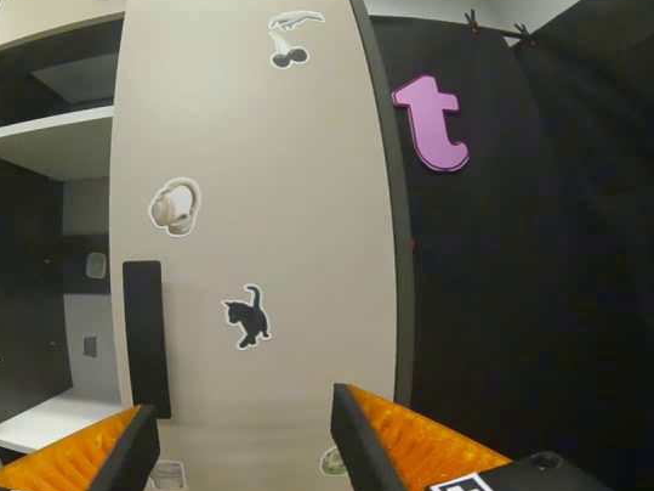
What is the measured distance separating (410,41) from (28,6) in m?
1.021

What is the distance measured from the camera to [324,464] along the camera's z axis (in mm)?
319

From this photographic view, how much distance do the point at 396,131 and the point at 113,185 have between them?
0.917 ft

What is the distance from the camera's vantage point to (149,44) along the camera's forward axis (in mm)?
334

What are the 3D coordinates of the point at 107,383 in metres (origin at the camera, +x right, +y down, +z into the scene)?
(-0.403, 0.310, 0.610)

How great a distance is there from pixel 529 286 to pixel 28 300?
115.0cm

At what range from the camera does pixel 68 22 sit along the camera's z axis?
33.7cm

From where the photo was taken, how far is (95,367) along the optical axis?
1.997ft

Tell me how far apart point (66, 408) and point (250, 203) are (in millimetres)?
502

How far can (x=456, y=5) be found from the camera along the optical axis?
5.834ft

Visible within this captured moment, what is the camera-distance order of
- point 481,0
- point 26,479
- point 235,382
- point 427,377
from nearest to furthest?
point 26,479, point 235,382, point 427,377, point 481,0

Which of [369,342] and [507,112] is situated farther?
[507,112]

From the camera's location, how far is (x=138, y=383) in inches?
10.58

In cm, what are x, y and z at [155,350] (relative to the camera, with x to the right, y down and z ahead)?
(-13.2, 9.7, 27.5)

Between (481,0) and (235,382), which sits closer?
(235,382)

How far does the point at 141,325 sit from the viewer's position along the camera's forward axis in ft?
0.901

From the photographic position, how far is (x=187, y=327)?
309 millimetres

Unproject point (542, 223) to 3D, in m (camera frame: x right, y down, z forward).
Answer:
(0.632, -0.065, 0.992)

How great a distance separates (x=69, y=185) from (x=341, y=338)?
61.4cm

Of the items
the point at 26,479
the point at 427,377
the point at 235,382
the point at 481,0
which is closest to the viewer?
the point at 26,479

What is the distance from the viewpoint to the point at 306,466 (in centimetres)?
31.6

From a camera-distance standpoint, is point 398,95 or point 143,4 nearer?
point 143,4

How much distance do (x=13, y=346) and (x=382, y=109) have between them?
0.618 meters
